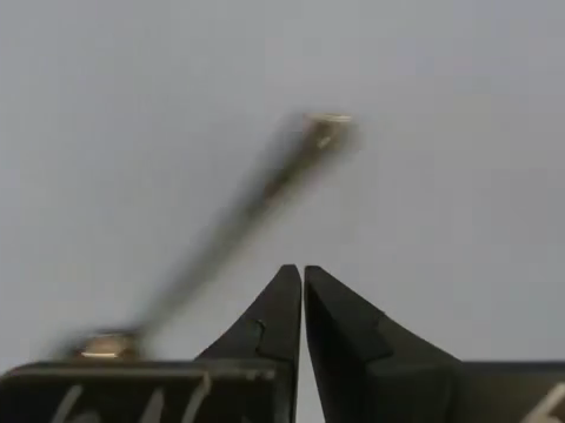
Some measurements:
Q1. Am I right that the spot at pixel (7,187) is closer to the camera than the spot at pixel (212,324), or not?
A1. yep

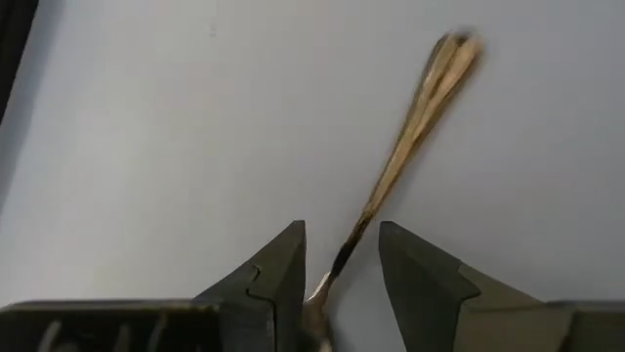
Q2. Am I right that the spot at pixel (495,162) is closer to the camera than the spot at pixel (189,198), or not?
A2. yep

